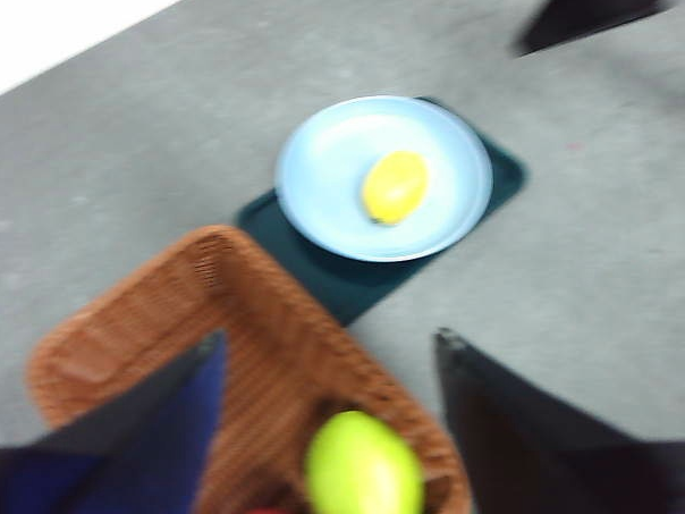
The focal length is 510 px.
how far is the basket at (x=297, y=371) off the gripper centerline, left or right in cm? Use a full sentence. To line the gripper up with the basket at (x=297, y=371), it needs to move 2.8 cm left.
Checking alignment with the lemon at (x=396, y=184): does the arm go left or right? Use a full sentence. The lemon at (x=396, y=184) lies to the gripper's right.
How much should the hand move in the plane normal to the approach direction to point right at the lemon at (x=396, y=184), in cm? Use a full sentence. The alignment correction needed for the lemon at (x=396, y=184) in gripper coordinates is 5.8 cm right and 4.2 cm down.
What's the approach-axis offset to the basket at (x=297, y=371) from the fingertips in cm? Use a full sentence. For the fingertips to be even with the basket at (x=297, y=371), the arm must advance 24.9 cm.
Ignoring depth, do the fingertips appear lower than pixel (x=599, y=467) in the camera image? No.
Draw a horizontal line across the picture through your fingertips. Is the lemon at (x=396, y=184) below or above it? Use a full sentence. In the picture, the lemon at (x=396, y=184) is above the fingertips.
